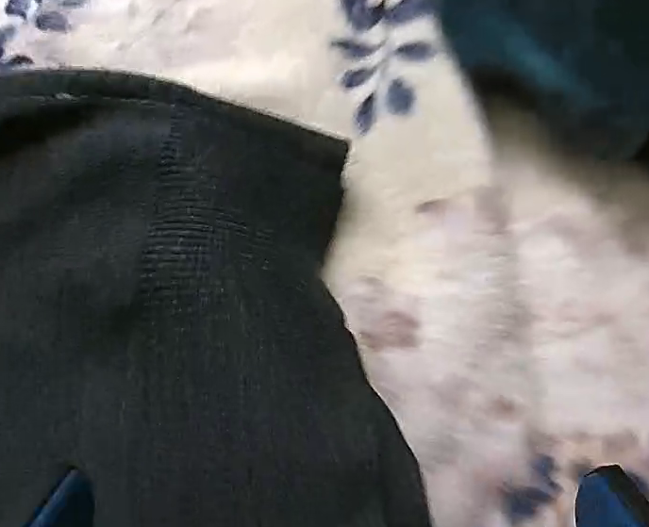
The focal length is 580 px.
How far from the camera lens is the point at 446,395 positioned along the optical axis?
20.1 cm

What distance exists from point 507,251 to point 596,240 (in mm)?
46

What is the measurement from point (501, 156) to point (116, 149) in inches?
6.41

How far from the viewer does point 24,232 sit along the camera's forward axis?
0.702 ft

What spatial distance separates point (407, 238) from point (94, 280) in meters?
0.120

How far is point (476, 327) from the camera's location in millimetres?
211

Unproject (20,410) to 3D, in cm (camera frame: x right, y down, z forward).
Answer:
(-11.4, 5.3, 19.0)

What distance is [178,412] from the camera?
182 mm

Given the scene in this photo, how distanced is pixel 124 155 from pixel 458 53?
16.1 centimetres

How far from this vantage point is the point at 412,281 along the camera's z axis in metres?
0.217

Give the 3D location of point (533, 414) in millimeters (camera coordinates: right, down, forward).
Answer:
(78, 56, 202)

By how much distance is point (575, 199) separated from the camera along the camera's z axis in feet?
0.789

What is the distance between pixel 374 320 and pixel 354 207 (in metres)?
0.049

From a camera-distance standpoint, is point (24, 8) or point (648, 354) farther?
point (24, 8)

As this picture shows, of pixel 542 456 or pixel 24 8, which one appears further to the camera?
pixel 24 8

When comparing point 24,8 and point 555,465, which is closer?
point 555,465

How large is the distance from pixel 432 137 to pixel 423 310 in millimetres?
80

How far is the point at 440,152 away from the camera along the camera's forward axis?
24.1 centimetres

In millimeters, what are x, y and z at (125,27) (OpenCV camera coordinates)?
(-117, -140, 307)

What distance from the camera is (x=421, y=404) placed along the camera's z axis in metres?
0.200

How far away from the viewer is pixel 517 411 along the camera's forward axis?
7.94 inches
